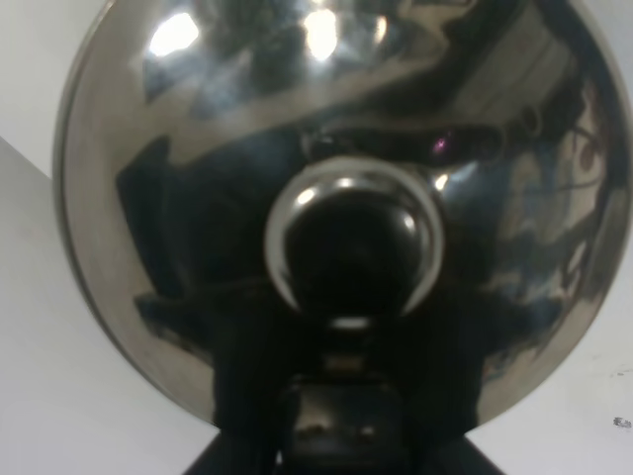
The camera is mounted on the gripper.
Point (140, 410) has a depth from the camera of 39.4 cm.
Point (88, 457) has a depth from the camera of 37.4 cm.
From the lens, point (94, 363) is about 38.2 cm away.
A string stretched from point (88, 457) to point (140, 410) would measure 4.0 cm.
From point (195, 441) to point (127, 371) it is 6.8 cm.
